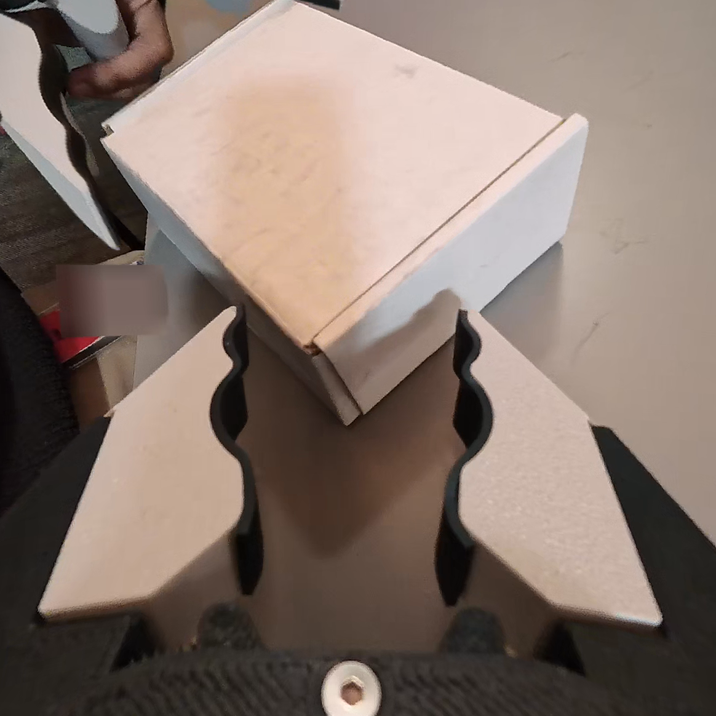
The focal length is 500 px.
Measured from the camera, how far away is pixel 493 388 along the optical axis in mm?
99

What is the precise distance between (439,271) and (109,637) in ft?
0.383

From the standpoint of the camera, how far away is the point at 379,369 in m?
0.158

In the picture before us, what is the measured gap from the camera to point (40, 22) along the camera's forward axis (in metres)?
0.230

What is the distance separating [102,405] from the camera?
0.300 meters

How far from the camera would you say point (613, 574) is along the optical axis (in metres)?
0.066

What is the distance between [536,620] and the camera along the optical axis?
6.5 centimetres

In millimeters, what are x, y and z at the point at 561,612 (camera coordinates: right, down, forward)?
(25, 32, 62)

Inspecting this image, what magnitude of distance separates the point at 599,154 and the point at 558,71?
0.058 m

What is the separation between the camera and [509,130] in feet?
0.496

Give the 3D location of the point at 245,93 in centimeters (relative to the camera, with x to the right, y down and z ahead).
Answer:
(-4.3, -10.2, 19.0)

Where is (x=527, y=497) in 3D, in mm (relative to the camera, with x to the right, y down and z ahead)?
(26, 21, 76)

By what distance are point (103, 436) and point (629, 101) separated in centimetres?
24.1

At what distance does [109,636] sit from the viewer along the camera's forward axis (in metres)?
0.059

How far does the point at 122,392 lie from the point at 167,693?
0.282m

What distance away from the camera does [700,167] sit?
0.626ft
